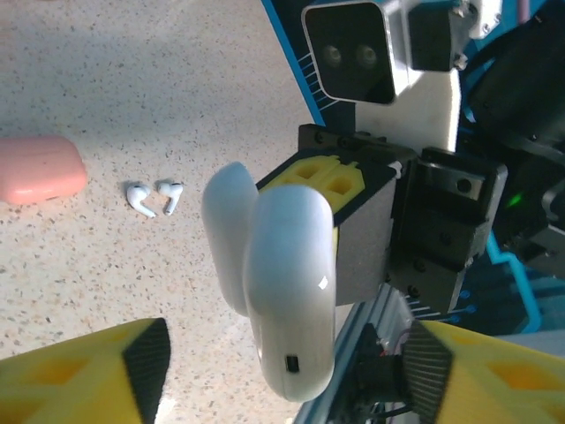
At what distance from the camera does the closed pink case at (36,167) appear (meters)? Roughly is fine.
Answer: 0.23 meters
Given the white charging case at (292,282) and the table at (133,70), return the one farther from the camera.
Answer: the table
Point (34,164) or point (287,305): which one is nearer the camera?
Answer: point (287,305)
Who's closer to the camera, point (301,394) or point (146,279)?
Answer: point (301,394)
